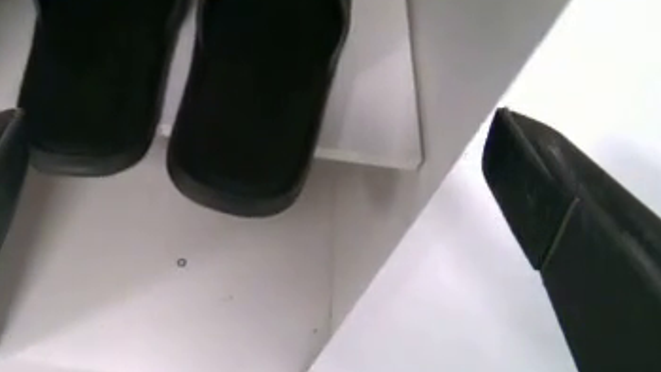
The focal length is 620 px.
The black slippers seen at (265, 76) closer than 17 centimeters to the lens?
Nope
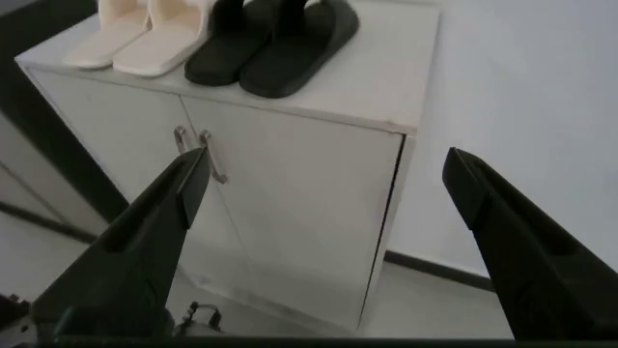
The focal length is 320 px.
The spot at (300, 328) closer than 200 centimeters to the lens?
Yep
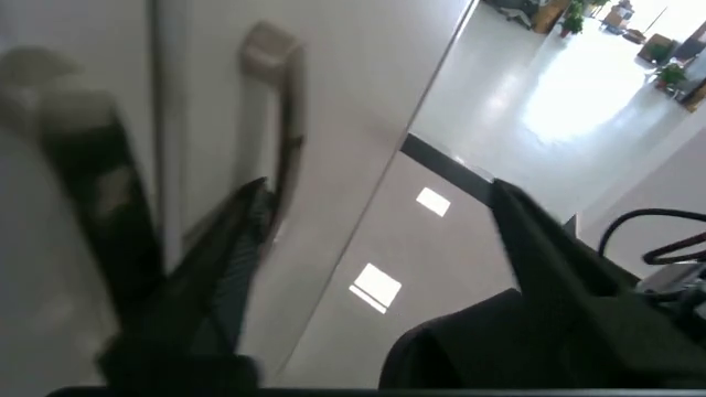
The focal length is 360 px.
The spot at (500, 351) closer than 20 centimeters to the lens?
Nope
